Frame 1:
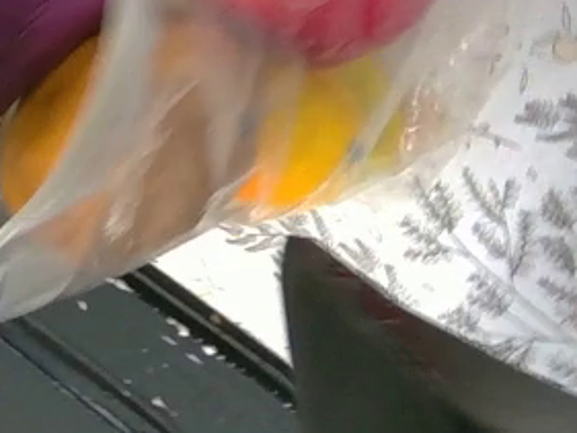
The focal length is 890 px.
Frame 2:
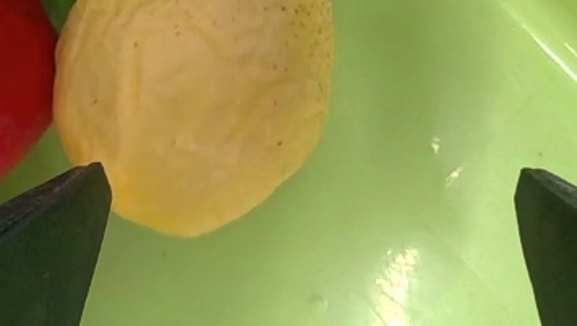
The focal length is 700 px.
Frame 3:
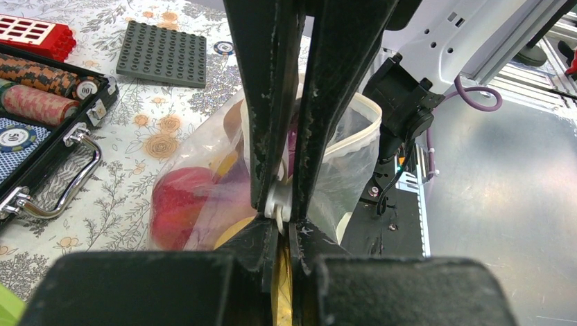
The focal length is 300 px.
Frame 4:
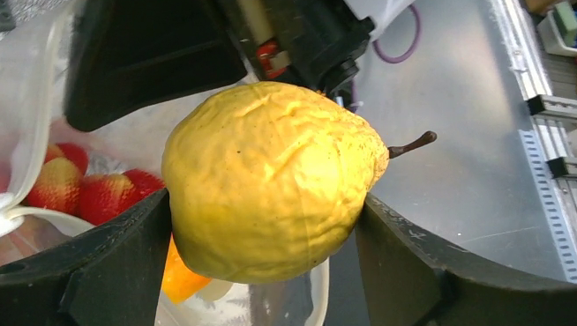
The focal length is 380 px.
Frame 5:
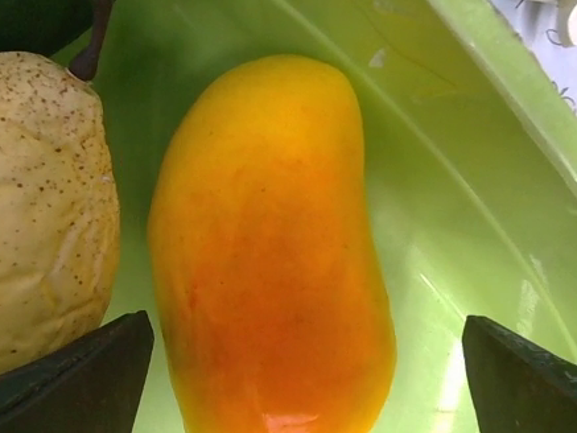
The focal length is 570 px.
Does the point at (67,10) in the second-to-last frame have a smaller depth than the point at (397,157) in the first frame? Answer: Yes.
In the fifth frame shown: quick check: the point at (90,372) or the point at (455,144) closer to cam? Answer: point at (90,372)
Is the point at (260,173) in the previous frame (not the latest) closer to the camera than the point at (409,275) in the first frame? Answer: Yes.
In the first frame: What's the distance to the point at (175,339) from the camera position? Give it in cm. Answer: 40.5
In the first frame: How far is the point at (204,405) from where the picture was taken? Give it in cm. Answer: 40.6
